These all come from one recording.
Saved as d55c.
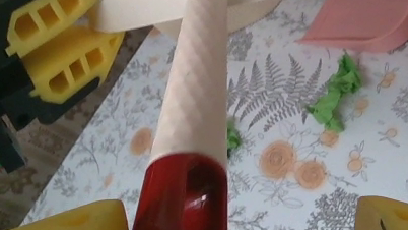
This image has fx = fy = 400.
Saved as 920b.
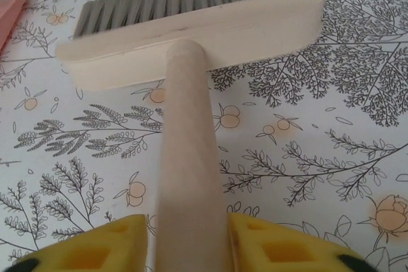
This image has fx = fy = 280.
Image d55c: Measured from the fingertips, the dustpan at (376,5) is 386 mm away.
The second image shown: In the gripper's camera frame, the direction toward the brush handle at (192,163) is up.
